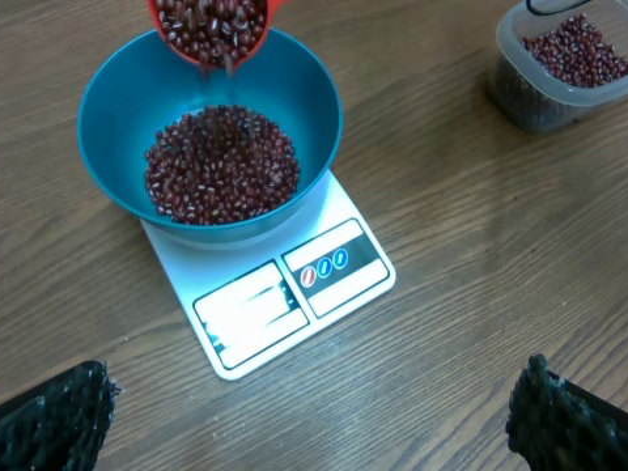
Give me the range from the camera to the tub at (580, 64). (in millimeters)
It's about 412 millimeters away.
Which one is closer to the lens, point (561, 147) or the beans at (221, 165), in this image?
the beans at (221, 165)
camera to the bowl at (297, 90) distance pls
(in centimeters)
It's 33 centimeters away.
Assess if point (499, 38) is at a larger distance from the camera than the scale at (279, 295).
yes
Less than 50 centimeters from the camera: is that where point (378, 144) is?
yes
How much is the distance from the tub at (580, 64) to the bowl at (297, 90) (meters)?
Around 0.29 meters.
